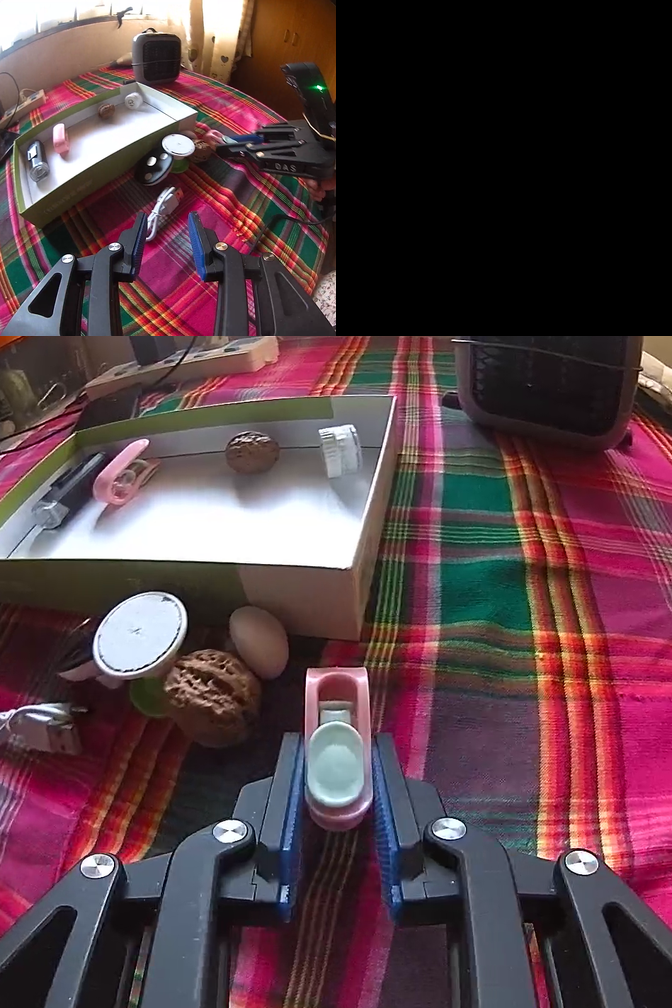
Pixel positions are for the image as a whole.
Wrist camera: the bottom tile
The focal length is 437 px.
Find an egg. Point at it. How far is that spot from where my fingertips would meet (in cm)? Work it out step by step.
Where the fingertips would meet: pixel (336, 757), depth ~ 12.9 cm
Egg: pixel (259, 639), depth ~ 13.3 cm
Forward = object depth - fingertip depth = 13.3 - 12.9 = 0.4 cm
Right of the fingertips ~ -2.4 cm
Down from the fingertips ~ -3.6 cm
Distance = sqrt(forward**2 + right**2 + down**2) = sqrt(0.4**2 + (-2.4)**2 + (-3.6)**2) = 4.3 cm
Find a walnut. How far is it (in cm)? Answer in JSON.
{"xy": [212, 695], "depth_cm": 11.9}
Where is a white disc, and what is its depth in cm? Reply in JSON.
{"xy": [140, 635], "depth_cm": 12.8}
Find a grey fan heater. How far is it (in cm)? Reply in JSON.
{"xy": [549, 346], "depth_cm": 18.4}
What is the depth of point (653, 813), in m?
0.10
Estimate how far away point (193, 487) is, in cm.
23.7
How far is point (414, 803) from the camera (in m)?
0.09
